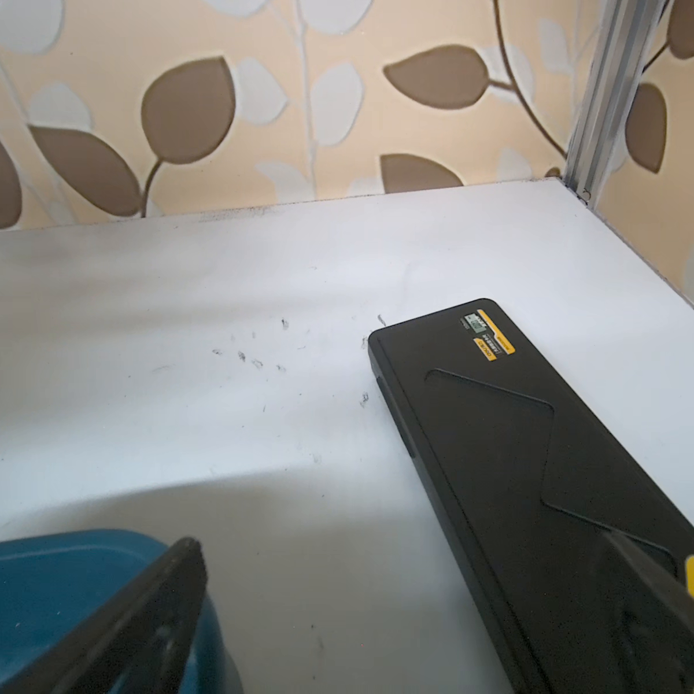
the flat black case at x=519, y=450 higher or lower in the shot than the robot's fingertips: higher
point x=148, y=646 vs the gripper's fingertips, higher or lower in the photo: lower
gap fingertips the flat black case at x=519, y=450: 0.112 m
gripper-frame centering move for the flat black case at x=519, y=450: right: 0.061 m, then down: 0.040 m
